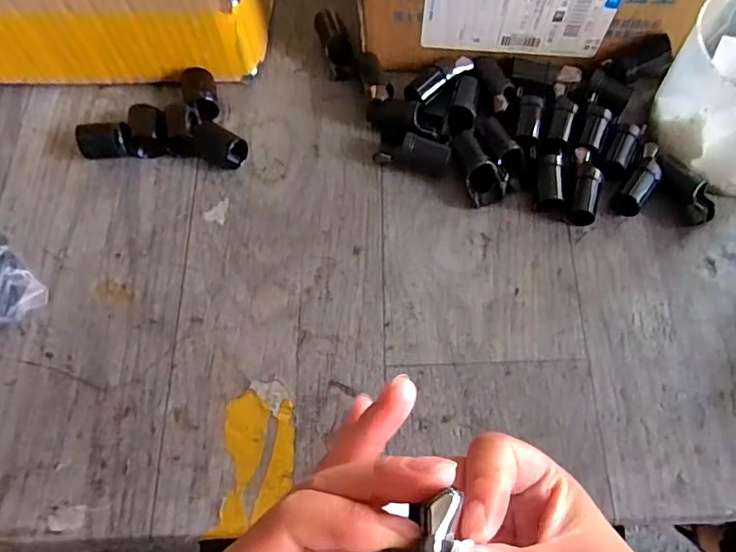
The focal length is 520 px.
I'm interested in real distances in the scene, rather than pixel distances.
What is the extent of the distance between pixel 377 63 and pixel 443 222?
0.452ft

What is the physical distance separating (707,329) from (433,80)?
0.252 meters

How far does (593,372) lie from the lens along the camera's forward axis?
305 millimetres

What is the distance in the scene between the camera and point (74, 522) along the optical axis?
284 millimetres

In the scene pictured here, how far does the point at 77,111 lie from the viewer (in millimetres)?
406

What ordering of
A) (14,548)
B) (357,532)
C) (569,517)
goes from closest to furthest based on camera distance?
(357,532) < (569,517) < (14,548)

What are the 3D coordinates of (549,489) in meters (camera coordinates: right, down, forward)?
(0.073, 0.086, 0.194)

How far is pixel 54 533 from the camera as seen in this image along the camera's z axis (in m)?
0.282

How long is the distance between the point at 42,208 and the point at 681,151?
1.403 feet

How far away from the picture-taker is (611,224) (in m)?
0.349

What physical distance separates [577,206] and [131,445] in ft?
1.014

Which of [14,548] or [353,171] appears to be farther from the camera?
[353,171]

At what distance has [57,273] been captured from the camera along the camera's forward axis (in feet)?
1.152

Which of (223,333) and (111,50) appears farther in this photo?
(111,50)

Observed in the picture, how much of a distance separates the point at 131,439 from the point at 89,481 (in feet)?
0.097

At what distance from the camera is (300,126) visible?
398 mm

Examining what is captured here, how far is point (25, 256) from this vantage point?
35.6 cm

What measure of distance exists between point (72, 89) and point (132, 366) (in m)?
0.220

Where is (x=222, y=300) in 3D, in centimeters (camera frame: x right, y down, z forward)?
(-9.0, 1.8, 33.9)

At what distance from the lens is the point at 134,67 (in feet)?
1.317

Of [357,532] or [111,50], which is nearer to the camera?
[357,532]

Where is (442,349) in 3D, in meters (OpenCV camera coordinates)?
(0.047, 0.047, 0.317)

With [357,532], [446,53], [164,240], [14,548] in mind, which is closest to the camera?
[357,532]
